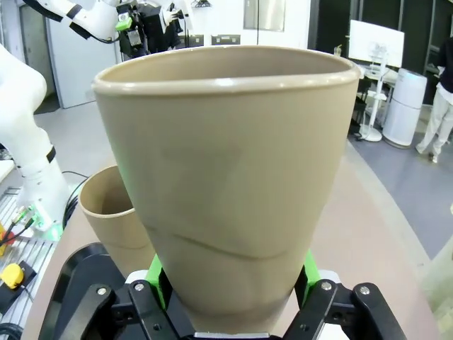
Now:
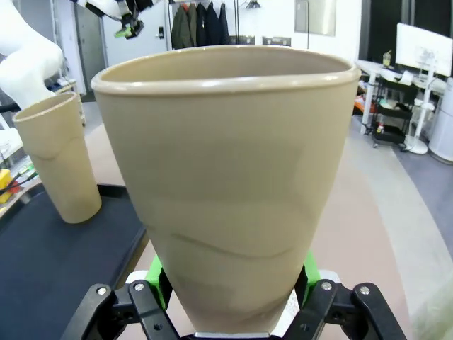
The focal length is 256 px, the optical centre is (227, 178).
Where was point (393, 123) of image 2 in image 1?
hidden
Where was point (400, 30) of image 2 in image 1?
[353, 26]
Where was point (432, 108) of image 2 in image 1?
[385, 97]
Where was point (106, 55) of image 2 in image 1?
[54, 63]
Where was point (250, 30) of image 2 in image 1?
[199, 29]
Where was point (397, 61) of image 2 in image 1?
[350, 56]
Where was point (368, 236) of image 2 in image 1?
[392, 251]
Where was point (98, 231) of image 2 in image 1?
hidden
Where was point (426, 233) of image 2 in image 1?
[391, 216]
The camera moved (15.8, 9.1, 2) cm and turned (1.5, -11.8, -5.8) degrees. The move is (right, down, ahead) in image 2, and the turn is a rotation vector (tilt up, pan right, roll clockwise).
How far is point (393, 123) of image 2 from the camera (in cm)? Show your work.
In image 1: hidden, so can't triangulate
Estimated depth ≈ 226.8 cm
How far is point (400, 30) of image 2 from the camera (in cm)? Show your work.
In image 1: (353, 26)
Lens distortion: too large to triangulate
Estimated depth ≈ 172.6 cm
